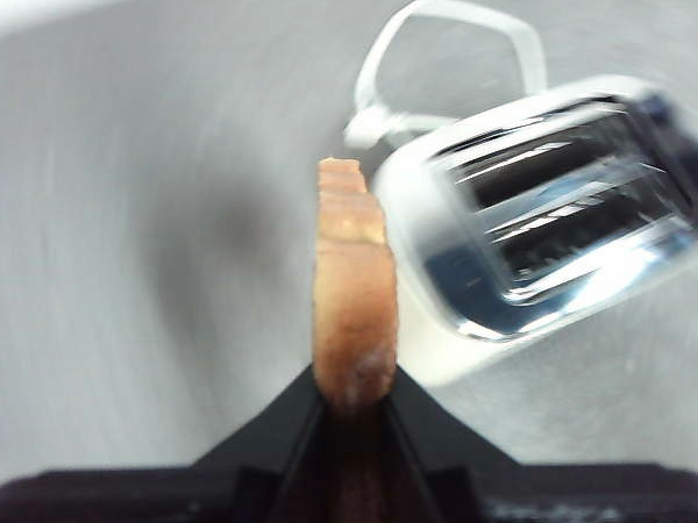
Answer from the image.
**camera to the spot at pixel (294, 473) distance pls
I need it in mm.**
84

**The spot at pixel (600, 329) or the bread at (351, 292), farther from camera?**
spot at pixel (600, 329)

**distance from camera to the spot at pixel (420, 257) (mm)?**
331

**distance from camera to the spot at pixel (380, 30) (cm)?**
65.3

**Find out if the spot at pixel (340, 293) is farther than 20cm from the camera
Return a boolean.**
False

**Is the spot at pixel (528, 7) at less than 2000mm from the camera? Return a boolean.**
True

